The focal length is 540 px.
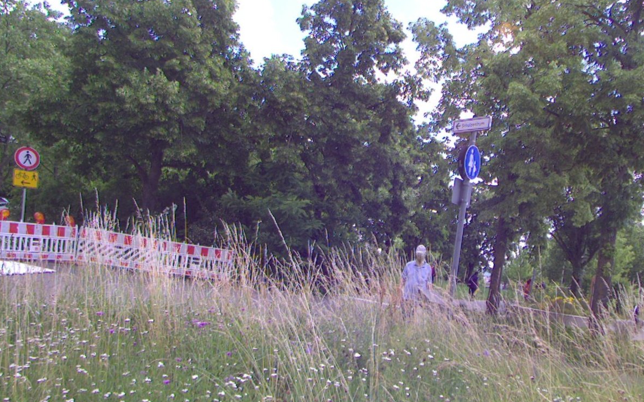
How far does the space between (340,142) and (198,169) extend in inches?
217

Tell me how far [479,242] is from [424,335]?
157 feet

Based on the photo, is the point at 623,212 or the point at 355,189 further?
the point at 355,189

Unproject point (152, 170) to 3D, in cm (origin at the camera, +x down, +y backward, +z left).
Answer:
(-96, -1941, 574)

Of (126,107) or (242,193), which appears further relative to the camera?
(242,193)

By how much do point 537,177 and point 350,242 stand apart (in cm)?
1250

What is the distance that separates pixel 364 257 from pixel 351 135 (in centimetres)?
472

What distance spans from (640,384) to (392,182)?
583 inches

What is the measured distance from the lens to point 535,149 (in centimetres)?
1035

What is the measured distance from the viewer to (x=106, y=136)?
55.7ft

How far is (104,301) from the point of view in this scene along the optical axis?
5.28 metres

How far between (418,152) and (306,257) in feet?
81.1

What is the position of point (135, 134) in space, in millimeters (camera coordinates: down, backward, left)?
(-1862, -16955, 5469)

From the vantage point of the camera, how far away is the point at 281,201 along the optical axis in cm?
1662

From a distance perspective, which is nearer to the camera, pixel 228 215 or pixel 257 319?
pixel 257 319

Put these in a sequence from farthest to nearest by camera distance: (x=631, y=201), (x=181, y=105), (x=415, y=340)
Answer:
(x=181, y=105) → (x=631, y=201) → (x=415, y=340)

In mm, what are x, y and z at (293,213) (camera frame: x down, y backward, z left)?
(368, -15941, 812)

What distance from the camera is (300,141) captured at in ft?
60.1

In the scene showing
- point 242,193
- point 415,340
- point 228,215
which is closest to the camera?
point 415,340

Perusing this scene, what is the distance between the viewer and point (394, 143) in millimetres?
20021

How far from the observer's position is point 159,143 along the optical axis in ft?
64.3

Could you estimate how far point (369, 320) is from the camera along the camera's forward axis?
4.88m

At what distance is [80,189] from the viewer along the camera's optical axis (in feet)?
66.9
